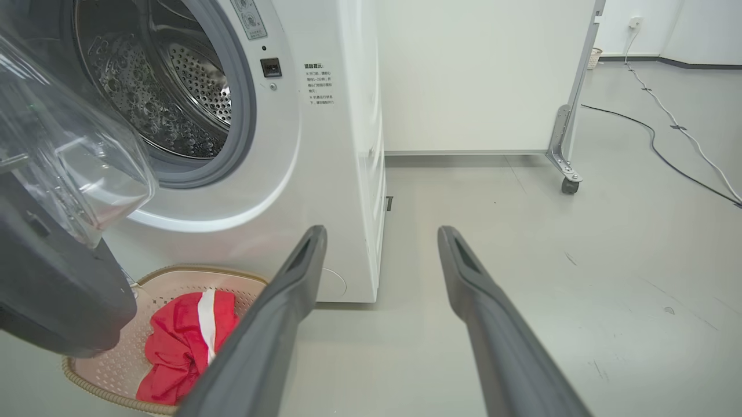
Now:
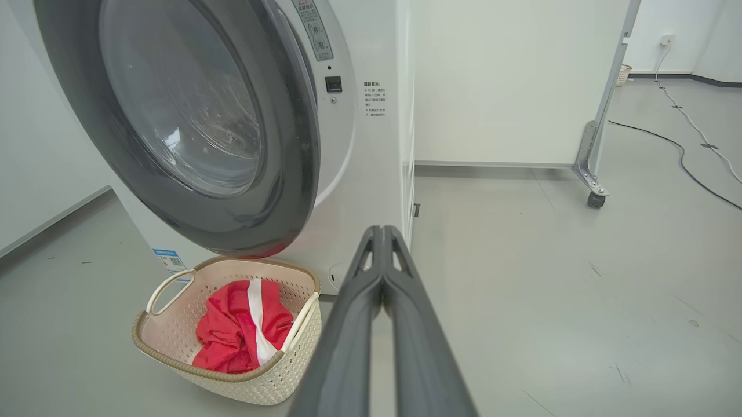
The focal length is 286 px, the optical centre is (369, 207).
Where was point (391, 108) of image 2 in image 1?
[340, 94]
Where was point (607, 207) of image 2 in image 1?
[582, 193]
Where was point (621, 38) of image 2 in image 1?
[593, 16]
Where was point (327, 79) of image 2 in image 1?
[263, 61]
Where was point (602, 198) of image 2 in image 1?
[575, 184]
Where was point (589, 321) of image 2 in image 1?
[566, 314]
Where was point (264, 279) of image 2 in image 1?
[218, 289]
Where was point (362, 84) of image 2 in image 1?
[302, 67]
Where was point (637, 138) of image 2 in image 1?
[608, 121]
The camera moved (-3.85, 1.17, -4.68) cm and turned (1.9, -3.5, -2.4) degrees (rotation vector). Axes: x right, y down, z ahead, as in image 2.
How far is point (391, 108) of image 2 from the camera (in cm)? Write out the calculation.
Match in image 1: (340, 94)
Lens distortion: small
Without the rotation = (340, 94) rotated by (-1.9, 3.5, 2.4) degrees = (362, 105)
Disparity in x = 362 − 391 = -29 px
Pixels from centre = 362 − 369 = -7 px
Depth = (focal length × move right − pixels from centre × move ahead) / disparity = (286 × (-3.85) − (-7) × (-4.68)) / (-29) = (-1101.1 − 32.76) / (-29) = -1133.86 / (-29) = 39.1 cm
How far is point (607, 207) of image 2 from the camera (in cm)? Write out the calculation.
Match in image 1: (582, 193)
Lens distortion: small
Without the rotation = (582, 193) rotated by (-1.9, 3.5, 2.4) degrees = (611, 212)
Disparity in y = 212 − 207 = 5 px, too small to triangulate
Depth ≈ 89.2 cm
